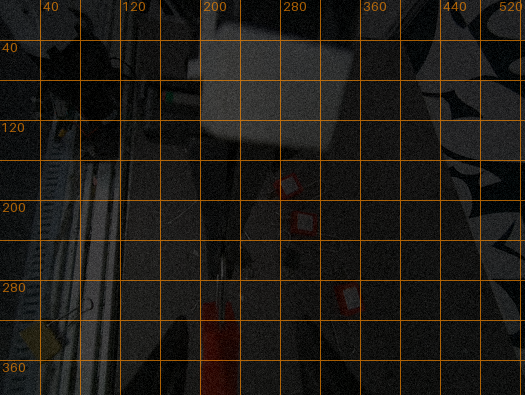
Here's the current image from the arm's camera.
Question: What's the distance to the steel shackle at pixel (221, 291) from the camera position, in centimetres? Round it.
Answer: 13 centimetres

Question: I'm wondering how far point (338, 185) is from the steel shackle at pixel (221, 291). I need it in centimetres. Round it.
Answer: 41 centimetres

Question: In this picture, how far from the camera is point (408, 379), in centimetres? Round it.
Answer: 40 centimetres

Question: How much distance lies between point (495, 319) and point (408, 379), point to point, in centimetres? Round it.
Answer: 23 centimetres

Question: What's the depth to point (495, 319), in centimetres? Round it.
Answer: 47 centimetres

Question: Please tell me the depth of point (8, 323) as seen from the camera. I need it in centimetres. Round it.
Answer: 28 centimetres

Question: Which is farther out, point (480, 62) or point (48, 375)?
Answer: Point (480, 62)

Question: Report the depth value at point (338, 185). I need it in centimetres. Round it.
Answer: 49 centimetres

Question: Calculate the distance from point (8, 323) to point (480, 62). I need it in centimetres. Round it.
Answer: 98 centimetres

